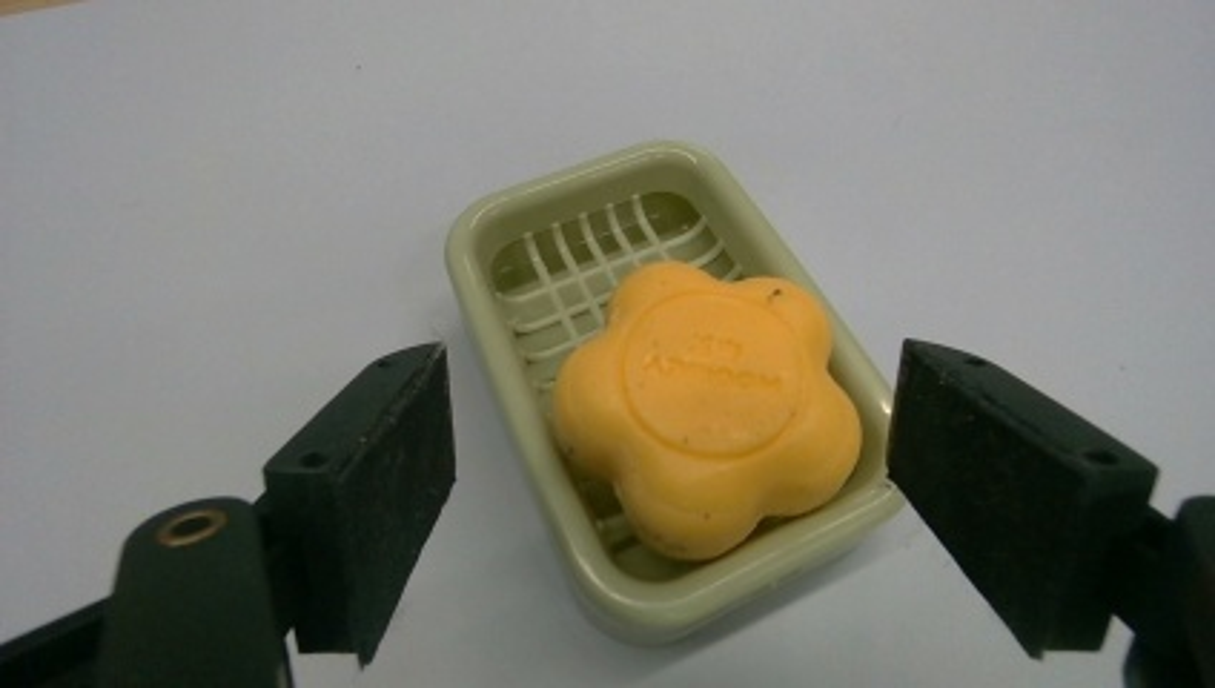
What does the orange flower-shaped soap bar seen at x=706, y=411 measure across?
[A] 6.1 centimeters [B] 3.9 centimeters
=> [A]
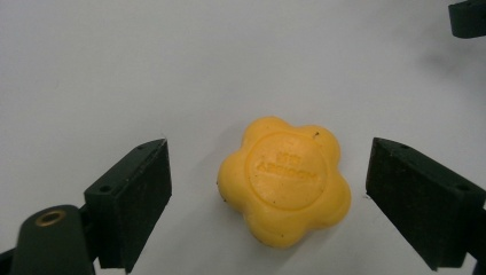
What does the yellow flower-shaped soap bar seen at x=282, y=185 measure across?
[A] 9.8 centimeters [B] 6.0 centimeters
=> [B]
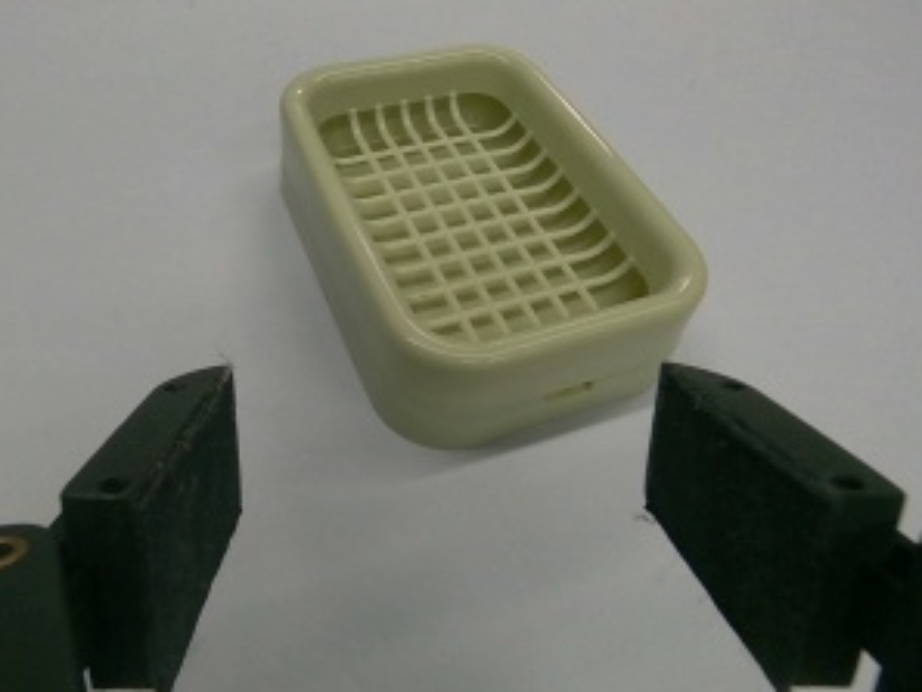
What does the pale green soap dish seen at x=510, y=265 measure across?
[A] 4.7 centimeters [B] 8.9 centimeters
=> [B]
